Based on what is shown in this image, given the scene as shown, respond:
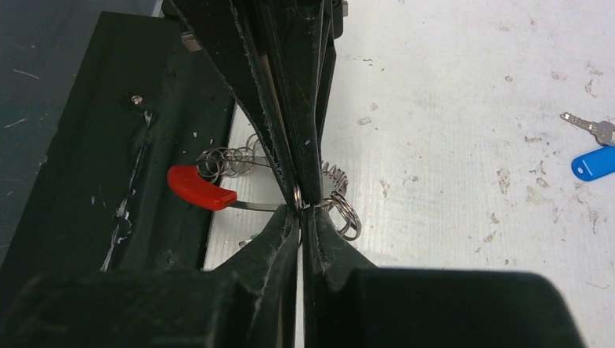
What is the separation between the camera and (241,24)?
10.6cm

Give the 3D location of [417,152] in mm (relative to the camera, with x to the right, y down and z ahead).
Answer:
(91, -18, 280)

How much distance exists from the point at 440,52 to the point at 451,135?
0.278ft

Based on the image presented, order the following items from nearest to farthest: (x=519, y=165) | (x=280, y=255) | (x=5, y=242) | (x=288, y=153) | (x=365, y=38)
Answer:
(x=280, y=255)
(x=288, y=153)
(x=5, y=242)
(x=519, y=165)
(x=365, y=38)

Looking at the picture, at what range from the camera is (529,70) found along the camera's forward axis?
1.027 ft

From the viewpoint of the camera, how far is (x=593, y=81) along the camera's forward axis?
1.026 feet

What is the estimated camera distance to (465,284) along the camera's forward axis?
0.03 meters

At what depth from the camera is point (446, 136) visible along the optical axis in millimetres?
286

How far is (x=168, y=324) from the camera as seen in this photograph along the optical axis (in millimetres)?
31

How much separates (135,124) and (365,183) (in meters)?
0.19

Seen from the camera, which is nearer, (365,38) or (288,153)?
(288,153)

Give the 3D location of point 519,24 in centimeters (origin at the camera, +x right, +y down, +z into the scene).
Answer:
(20.9, -14.7, 33.1)

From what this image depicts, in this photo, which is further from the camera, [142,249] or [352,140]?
[352,140]

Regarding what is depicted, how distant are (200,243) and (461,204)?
201 millimetres

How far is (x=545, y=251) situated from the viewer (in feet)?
0.84

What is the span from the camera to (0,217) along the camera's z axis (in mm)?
244

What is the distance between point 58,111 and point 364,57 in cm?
26.3

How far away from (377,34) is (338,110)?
9.1 cm

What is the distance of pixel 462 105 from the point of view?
0.974ft

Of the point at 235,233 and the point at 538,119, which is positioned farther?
the point at 538,119

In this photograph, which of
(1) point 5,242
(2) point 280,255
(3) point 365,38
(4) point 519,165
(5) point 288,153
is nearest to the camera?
(2) point 280,255

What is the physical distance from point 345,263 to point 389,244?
17.9 cm

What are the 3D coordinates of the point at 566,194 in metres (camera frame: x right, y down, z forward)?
(0.210, 0.017, 0.274)
